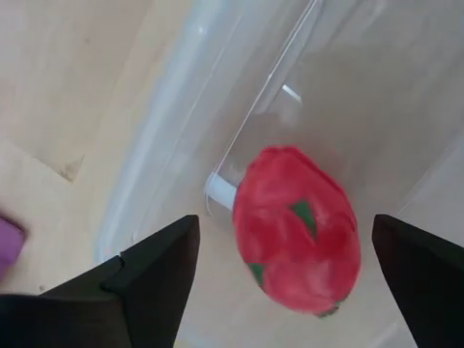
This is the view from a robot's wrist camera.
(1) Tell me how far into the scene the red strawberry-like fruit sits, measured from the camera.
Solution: 104 mm
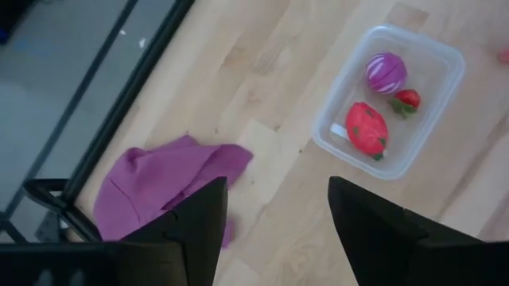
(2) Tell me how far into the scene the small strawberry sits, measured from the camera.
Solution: 323 mm
